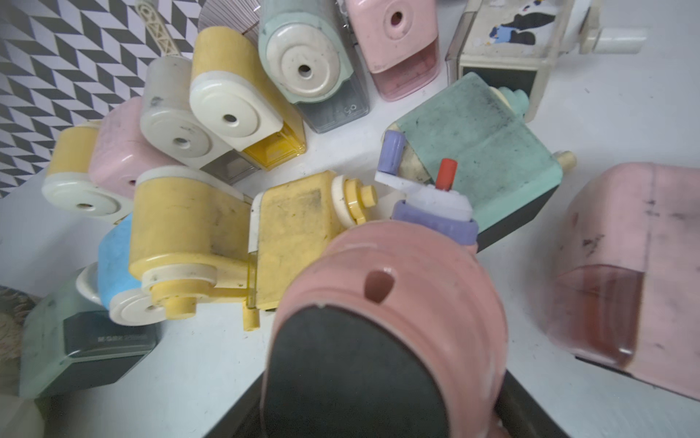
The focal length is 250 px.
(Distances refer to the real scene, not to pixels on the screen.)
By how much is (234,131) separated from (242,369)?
0.175 metres

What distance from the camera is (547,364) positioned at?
0.441 ft

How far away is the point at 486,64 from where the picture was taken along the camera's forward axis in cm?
15.0

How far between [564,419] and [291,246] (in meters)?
0.170

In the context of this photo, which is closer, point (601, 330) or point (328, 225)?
point (601, 330)

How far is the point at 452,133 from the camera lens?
0.137 meters

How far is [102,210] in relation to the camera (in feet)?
0.756

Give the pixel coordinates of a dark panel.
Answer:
(350, 372)

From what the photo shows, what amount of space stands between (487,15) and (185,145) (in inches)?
9.45

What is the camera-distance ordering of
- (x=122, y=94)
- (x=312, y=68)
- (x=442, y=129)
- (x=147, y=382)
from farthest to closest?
(x=122, y=94) > (x=147, y=382) > (x=312, y=68) > (x=442, y=129)

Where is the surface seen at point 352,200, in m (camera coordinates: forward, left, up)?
(0.157, 0.003, 0.014)

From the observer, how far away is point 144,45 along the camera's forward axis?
0.371 meters

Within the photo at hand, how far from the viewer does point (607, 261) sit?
10.1 centimetres

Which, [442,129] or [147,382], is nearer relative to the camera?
[442,129]

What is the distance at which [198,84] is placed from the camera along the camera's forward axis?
6.52 inches

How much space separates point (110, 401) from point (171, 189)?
212 mm

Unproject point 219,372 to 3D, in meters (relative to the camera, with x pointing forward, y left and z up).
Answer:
(0.198, 0.112, -0.112)

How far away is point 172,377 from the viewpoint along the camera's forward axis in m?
0.209
